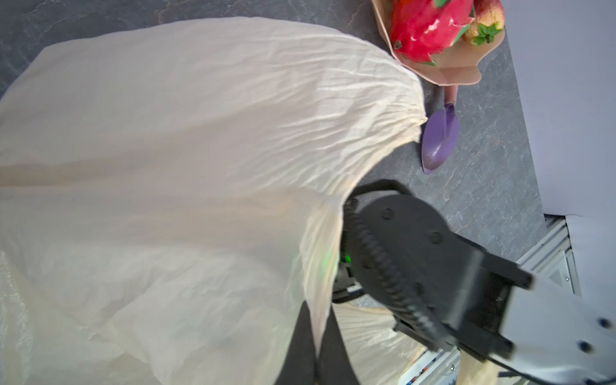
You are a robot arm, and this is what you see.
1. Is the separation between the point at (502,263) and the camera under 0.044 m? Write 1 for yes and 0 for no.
0
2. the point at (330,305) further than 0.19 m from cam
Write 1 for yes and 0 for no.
0
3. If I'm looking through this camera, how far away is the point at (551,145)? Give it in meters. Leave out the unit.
0.473
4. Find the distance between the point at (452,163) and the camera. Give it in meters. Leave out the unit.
0.405
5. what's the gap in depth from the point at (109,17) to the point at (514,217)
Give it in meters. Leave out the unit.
0.235
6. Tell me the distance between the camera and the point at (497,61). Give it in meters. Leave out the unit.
0.443
